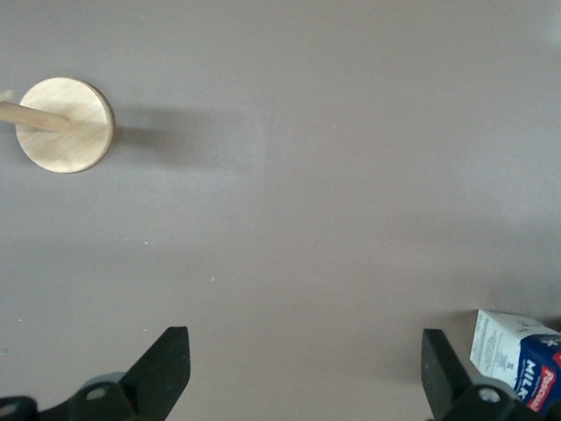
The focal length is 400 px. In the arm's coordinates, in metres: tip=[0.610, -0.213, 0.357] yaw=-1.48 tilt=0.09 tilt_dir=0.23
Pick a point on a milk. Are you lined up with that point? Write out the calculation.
Milk: at (536, 367)
Spot straight below the gripper: (326, 248)
Error right in the picture: about 0.210 m
Error up in the picture: about -0.106 m
Picture right, in the arm's axes = (cos(yaw), sin(yaw)) = (cos(-1.48), sin(-1.48)) = (0.091, -0.996)
Picture up, in the arm's axes = (-sin(yaw), cos(yaw)) = (0.996, 0.091)
Move = error right * picture right + error up * picture up = 0.210 * (0.091, -0.996) + (-0.106) * (0.996, 0.091) = (-0.086, -0.219) m
Target = tip + move = (0.610, -0.213) + (-0.086, -0.219) = (0.524, -0.432) m
Distance to move = sqrt((-0.086)^2 + (-0.219)^2) = 0.235 m
Lined up (within 0.02 m)? 0.235 >= 0.02, so no
